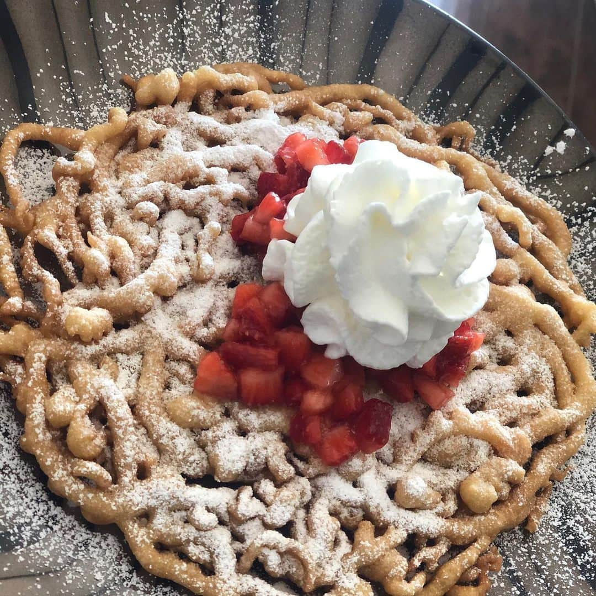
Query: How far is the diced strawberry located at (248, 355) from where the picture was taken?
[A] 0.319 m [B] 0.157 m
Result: A
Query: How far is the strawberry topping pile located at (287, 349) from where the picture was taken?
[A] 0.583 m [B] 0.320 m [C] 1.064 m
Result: B
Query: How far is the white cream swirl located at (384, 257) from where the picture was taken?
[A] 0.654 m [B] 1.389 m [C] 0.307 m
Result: C
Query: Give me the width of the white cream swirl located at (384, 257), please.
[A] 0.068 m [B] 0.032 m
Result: A
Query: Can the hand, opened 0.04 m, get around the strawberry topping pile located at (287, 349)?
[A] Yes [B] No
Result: B
